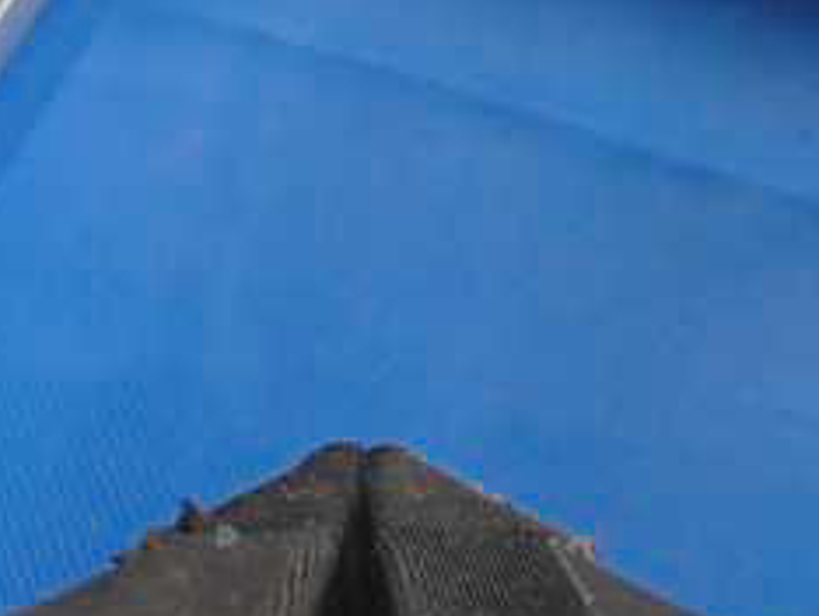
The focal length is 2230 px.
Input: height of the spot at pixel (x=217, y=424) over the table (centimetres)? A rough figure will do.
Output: 0 cm
